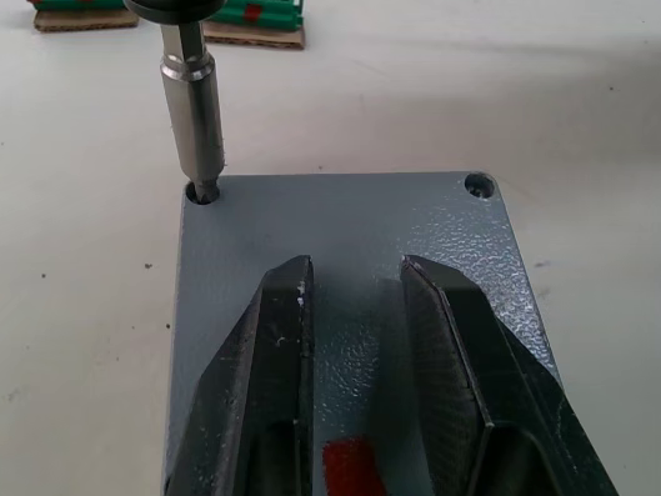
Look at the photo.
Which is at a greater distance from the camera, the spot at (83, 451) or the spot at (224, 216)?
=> the spot at (83, 451)
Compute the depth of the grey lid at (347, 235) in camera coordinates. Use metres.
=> approximately 0.109 metres
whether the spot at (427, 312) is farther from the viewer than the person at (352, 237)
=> I don't see any person in this image.
